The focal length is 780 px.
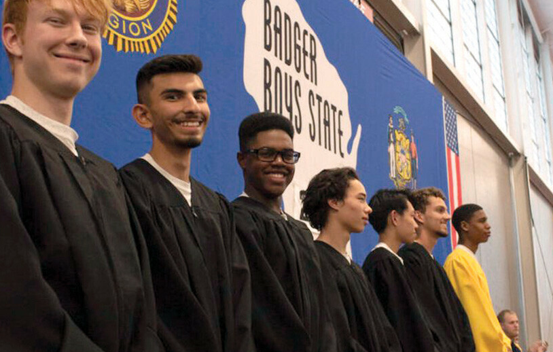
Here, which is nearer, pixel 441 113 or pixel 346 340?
pixel 346 340

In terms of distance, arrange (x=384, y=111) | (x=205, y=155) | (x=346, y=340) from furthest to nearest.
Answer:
(x=384, y=111)
(x=205, y=155)
(x=346, y=340)

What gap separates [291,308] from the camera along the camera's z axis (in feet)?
8.44

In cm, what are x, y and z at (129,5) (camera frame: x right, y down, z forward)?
(-62, -72, 328)

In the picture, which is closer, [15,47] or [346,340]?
[15,47]

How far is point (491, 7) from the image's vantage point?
14.5 m

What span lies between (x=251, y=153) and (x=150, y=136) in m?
0.57

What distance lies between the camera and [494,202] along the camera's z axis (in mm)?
12489

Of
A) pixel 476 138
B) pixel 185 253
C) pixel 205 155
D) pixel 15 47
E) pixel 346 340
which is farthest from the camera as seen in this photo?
pixel 476 138

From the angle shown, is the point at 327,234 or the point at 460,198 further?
the point at 460,198

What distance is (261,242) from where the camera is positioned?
278 centimetres

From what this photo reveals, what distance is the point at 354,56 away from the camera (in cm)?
585

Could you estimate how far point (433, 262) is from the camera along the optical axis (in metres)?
4.29

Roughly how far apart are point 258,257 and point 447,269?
2475mm

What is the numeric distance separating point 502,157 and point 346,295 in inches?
436

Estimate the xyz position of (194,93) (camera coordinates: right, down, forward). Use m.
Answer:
(-0.26, -0.27, 2.51)

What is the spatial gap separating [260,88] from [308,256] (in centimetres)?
166

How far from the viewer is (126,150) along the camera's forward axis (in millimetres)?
3190

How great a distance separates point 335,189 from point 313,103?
5.15ft

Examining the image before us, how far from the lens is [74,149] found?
1911 mm

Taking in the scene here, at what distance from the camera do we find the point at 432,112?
751cm

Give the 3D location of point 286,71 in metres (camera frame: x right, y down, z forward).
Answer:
(0.06, -0.64, 4.74)

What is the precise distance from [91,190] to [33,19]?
44 centimetres
